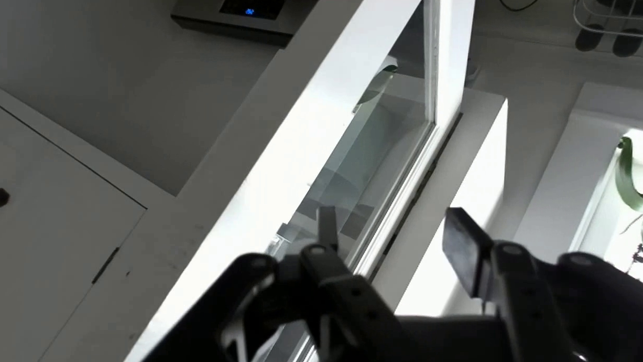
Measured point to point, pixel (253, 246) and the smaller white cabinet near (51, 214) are 71.0 cm apart.
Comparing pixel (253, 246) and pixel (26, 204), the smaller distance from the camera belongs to pixel (253, 246).
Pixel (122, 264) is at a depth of 58.0 cm.
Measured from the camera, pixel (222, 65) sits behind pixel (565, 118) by 49.7 cm.
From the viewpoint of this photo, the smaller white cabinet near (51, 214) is 72.2 cm away.
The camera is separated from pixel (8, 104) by 102.3 cm.
